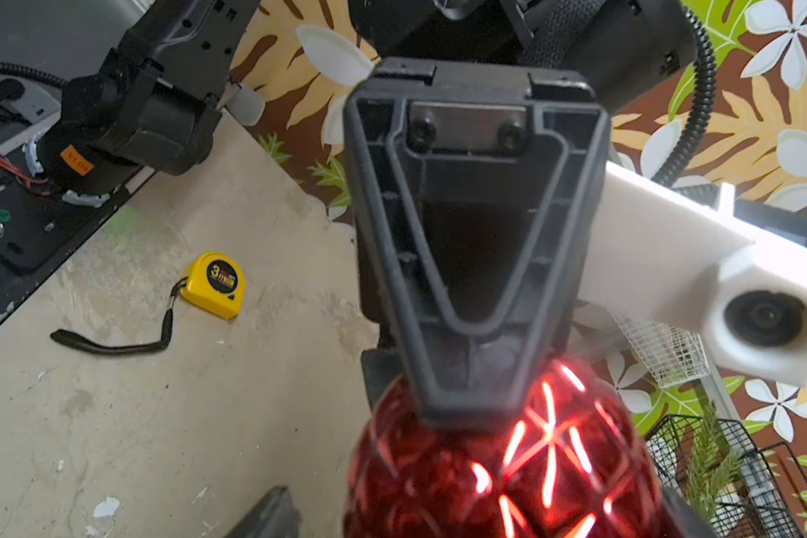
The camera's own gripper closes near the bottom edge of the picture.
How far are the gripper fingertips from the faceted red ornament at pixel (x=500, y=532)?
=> 29 millimeters
